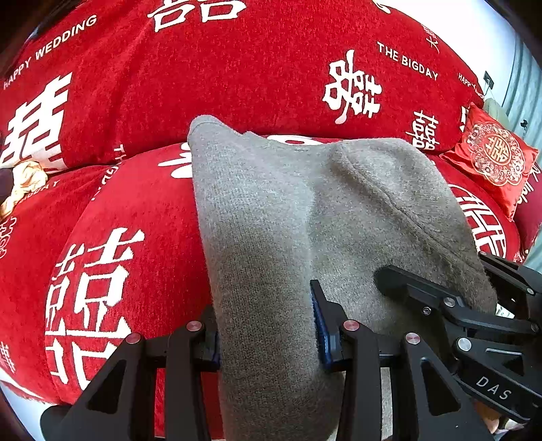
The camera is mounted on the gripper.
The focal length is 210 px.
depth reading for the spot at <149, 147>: 403 millimetres
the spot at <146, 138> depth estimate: 381 millimetres
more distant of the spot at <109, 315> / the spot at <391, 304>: The spot at <109, 315>
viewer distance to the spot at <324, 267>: 126 millimetres
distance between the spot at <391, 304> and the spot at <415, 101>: 699 millimetres
